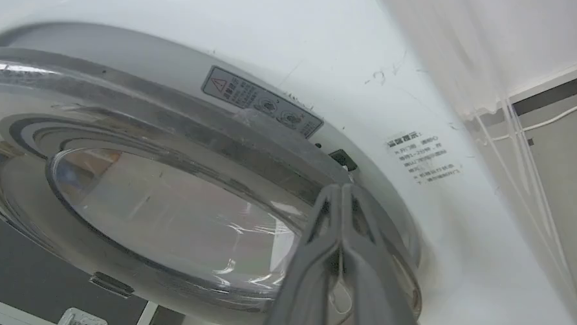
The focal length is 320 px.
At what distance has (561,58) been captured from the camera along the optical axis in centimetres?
58.2

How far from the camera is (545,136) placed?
0.645m

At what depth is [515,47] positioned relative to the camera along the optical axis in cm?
60.2

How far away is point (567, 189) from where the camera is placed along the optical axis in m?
0.541

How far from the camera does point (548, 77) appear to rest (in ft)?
2.022

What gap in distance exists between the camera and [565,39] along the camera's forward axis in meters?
0.555

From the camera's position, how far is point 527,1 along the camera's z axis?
1.768 feet

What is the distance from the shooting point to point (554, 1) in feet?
1.710
